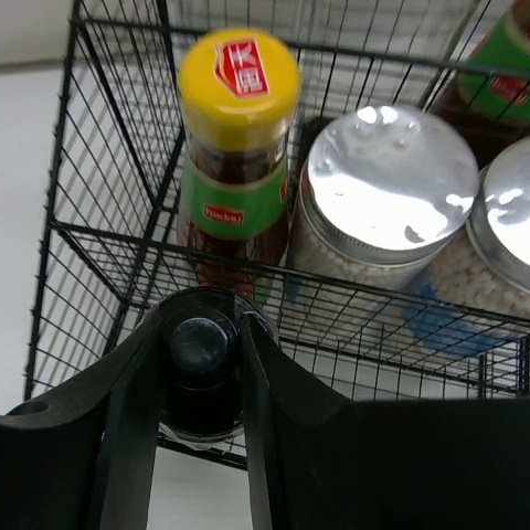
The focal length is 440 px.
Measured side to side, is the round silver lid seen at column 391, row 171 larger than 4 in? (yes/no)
no
